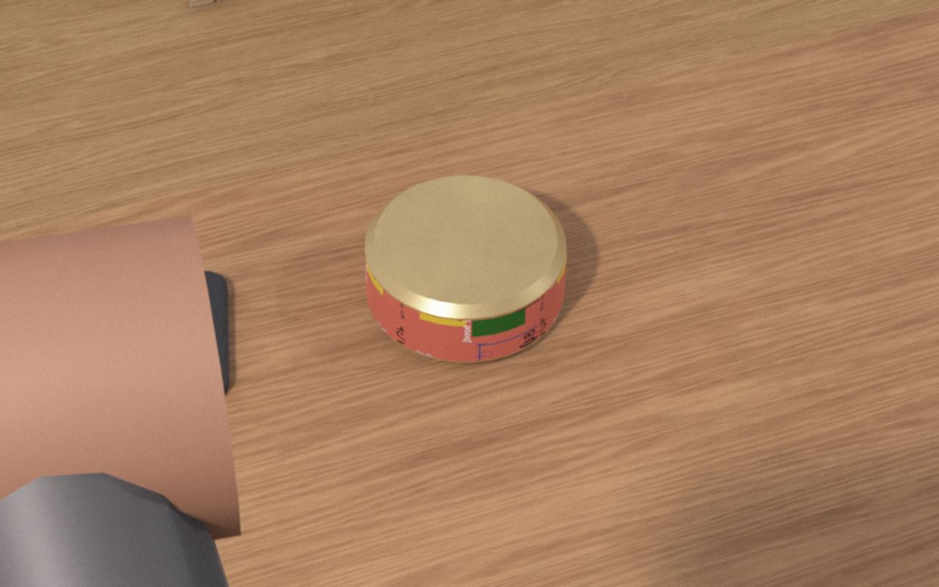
the point at column 409, row 128 to the can near column 465, row 268 straight line: 117 cm
the point at column 404, row 409 to the point at column 39, row 16 straight line: 138 cm
the point at column 892, row 168 to the point at column 785, row 440 straight line: 18 cm
the point at column 43, row 25 to the point at column 112, row 371 straight line: 185 cm
